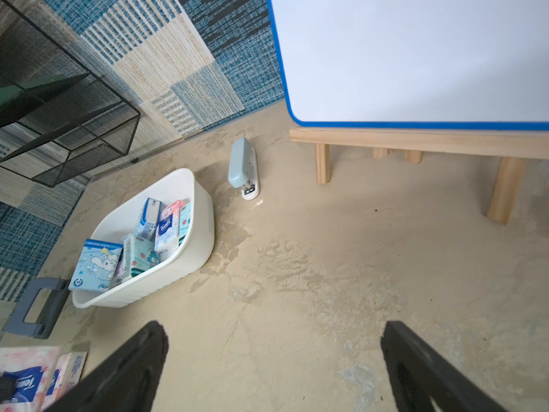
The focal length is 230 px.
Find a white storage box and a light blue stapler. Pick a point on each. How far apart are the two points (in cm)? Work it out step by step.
White storage box: at (178, 186), depth ≈ 41.0 cm
Light blue stapler: at (242, 175), depth ≈ 33.9 cm
Difference across the image ≈ 12.3 cm
Depth difference = 41.0 - 33.9 = 7.1 cm
Distance = √(difference across the image² + depth difference²) = √(12.3² + 7.1²) = 14.2 cm
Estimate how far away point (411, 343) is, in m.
0.078
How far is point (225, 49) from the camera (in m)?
0.442
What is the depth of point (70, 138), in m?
0.652
